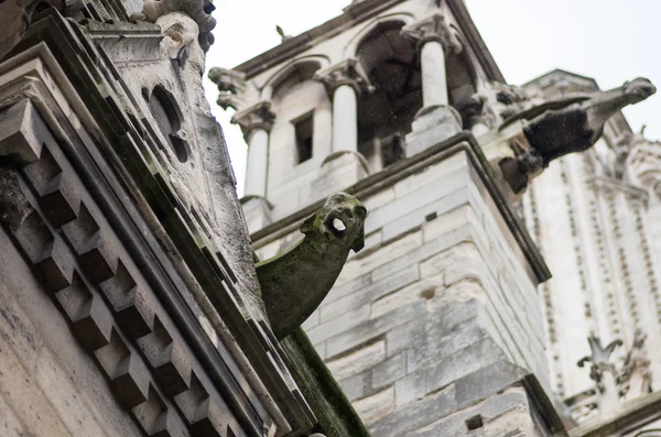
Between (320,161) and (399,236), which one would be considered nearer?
(399,236)

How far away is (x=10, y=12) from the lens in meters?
5.92

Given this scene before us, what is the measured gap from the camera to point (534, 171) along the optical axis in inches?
668

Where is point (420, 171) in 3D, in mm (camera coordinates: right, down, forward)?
(750, -396, 16141)

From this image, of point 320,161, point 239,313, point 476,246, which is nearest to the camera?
point 239,313

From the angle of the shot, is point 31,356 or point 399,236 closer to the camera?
point 31,356

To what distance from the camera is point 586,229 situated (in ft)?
139

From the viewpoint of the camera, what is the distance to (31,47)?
251 inches

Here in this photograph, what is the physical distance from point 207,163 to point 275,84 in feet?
41.5

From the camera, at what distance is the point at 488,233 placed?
15312mm

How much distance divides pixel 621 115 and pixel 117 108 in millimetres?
41053

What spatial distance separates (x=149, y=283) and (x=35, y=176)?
23.0 inches

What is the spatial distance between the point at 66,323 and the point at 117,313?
0.24 m

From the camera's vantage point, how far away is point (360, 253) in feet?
50.1

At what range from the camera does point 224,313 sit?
265 inches

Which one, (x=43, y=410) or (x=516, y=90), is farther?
(x=516, y=90)

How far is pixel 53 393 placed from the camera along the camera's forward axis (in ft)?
18.8

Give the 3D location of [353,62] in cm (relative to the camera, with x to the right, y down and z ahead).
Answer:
(23, -161, 1983)

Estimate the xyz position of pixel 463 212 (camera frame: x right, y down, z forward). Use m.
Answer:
(1.03, -0.04, 14.94)

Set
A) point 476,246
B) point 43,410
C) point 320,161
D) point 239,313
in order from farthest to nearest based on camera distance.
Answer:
point 320,161
point 476,246
point 239,313
point 43,410

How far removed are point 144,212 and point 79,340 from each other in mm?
635

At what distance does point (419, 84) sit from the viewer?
806 inches

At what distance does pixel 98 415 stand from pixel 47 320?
0.33 metres
